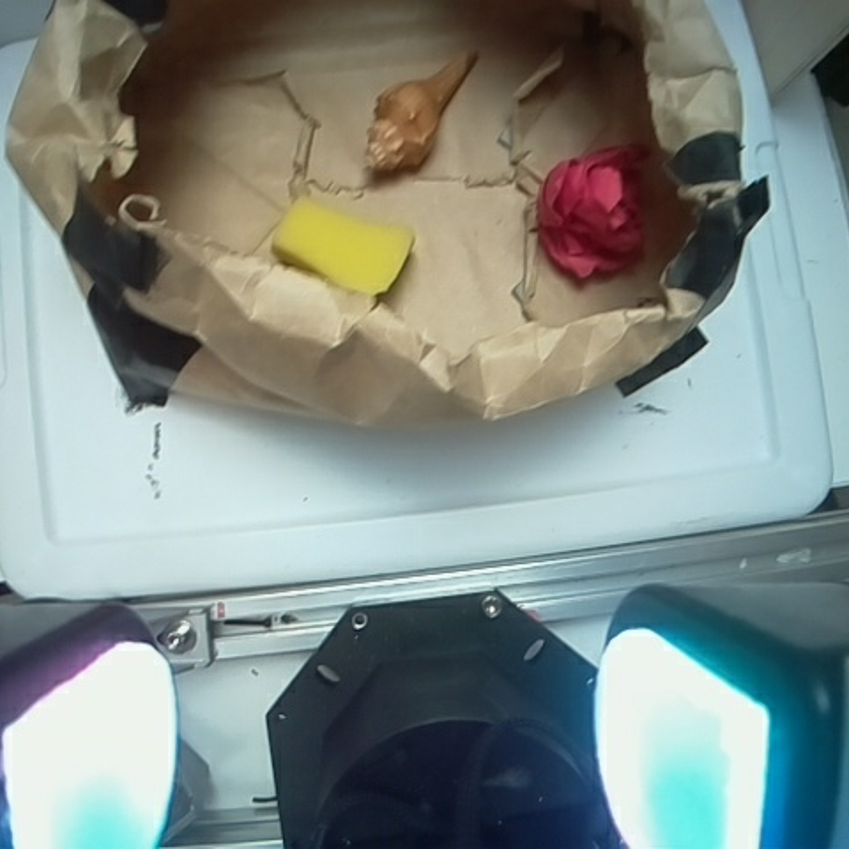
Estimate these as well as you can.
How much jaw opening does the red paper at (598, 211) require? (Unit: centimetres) 4.7
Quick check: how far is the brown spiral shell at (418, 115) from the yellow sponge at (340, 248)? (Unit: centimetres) 7.7
